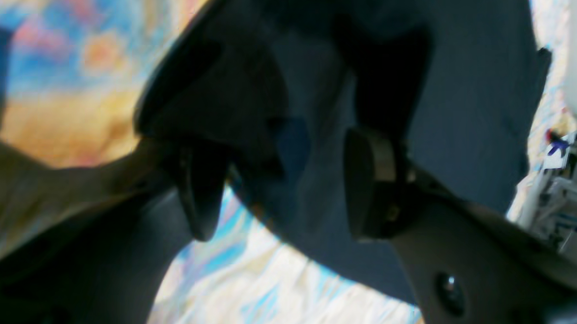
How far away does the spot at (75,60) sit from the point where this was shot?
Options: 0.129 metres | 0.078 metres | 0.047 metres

0.078 metres

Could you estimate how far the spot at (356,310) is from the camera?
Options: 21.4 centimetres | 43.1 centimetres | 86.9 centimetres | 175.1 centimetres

21.4 centimetres

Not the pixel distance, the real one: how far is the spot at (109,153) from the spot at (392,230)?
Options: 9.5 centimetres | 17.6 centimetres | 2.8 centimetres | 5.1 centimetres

9.5 centimetres

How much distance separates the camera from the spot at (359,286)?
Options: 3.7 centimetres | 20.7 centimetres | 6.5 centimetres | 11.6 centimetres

20.7 centimetres

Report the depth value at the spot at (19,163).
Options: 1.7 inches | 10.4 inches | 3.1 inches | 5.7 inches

3.1 inches

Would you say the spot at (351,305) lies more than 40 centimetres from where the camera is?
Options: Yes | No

No

